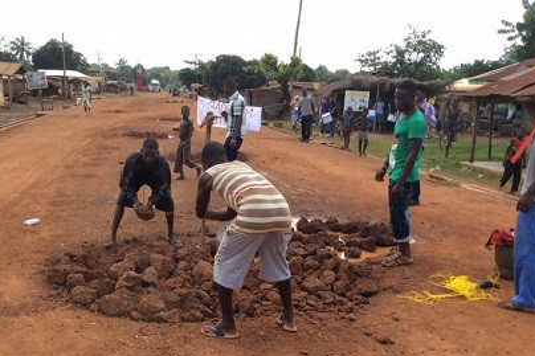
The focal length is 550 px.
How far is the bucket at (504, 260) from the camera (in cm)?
526.6
